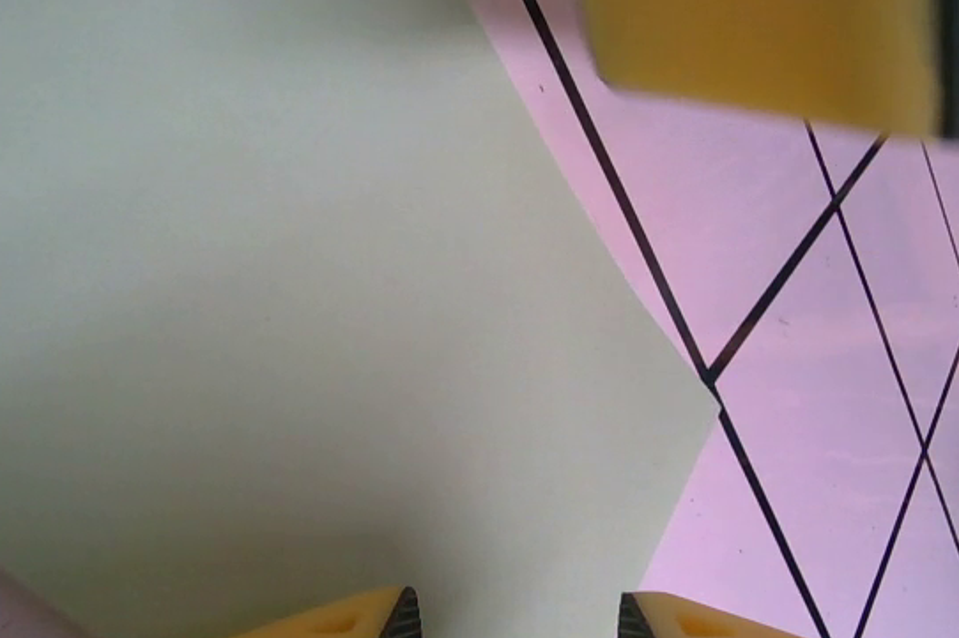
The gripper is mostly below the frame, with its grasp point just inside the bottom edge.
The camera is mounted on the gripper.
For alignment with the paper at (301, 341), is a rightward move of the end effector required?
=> Nope
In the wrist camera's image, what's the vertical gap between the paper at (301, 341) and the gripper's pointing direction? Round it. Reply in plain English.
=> 3 cm up in the wrist view.
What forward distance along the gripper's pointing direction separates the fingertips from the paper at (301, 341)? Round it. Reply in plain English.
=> Close to 2 cm.
